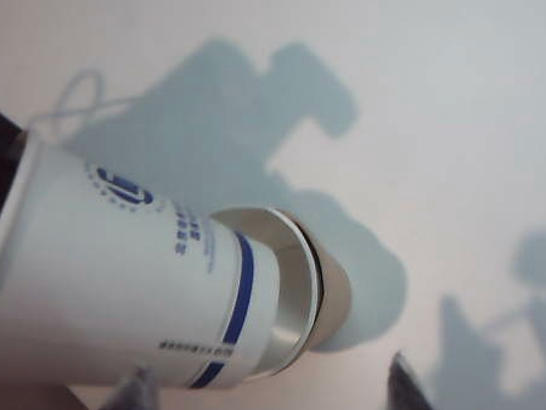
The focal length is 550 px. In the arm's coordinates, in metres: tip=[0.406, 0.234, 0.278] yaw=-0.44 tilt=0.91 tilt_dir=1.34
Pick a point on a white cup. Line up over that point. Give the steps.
White cup: pixel (99, 277)
Spot straight below the gripper: (422, 354)
Error right in the picture ~ -0.067 m
Error up in the picture ~ 0.019 m
Picture right, in the arm's axes = (cos(yaw), sin(yaw)) = (cos(-0.44), sin(-0.44)) = (0.905, -0.426)
Picture up, in the arm's axes = (-sin(yaw), cos(yaw)) = (0.426, 0.905)
Move = error right * picture right + error up * picture up = -0.067 * (0.905, -0.426) + 0.019 * (0.426, 0.905) = (-0.053, 0.046) m
New position = tip + move = (0.406, 0.234) + (-0.053, 0.046) = (0.353, 0.280) m
Distance to move = sqrt((-0.053)**2 + 0.046**2) = 0.070 m
Lined up before moving (within 0.02 m)? 0.070 >= 0.02, so no
